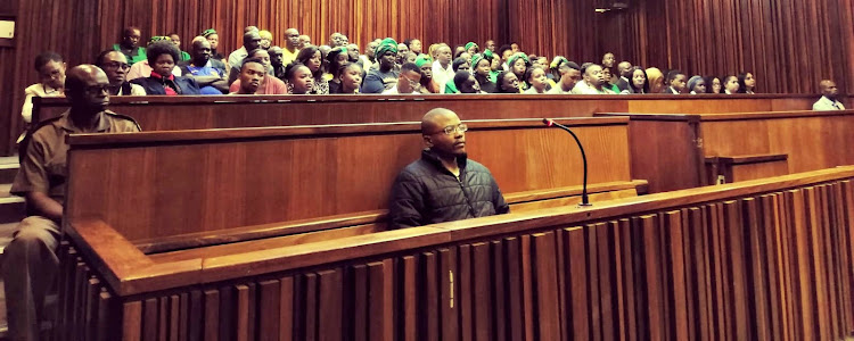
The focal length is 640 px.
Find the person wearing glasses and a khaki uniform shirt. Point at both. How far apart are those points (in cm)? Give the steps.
Person wearing glasses: pixel (443, 180), depth ≈ 343.6 cm
Khaki uniform shirt: pixel (56, 151), depth ≈ 322.4 cm
Offset in the image plane ≈ 195.7 cm
Depth offset = 343.6 - 322.4 = 21.2 cm
Distance = √(offset in the image plane² + depth offset²) = √(195.7² + 21.2²) = 196.8 cm
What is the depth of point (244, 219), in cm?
302.8
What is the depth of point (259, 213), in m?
3.07
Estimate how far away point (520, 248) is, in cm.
240.9
